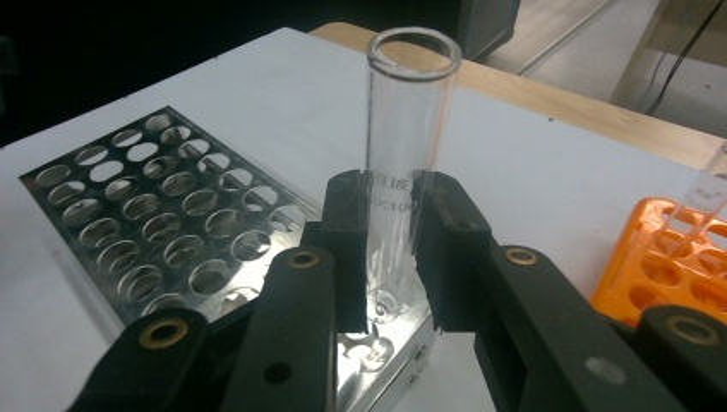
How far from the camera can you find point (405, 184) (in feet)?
0.27

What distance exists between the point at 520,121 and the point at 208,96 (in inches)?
13.40

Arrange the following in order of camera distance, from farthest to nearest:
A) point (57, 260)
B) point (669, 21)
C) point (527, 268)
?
1. point (669, 21)
2. point (57, 260)
3. point (527, 268)

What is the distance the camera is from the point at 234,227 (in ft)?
0.63

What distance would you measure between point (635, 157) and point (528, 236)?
148mm

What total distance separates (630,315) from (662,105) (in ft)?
6.18

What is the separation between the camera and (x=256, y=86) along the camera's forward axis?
0.44 meters

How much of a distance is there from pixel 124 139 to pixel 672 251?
0.34 m

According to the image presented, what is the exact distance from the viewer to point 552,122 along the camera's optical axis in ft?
1.21

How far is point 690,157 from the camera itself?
35.7 cm

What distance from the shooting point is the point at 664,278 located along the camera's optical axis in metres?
0.19

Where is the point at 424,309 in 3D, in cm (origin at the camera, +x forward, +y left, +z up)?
(15.0, -2.5, -4.2)

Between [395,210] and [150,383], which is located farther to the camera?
[395,210]

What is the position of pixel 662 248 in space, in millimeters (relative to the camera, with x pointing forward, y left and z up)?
(204, -166, -23)

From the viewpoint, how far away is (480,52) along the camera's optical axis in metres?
1.72

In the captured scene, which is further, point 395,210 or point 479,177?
point 479,177

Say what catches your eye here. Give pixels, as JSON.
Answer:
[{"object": "upright glass test tube", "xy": [410, 129]}]

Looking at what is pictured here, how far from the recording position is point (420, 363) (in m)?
0.19
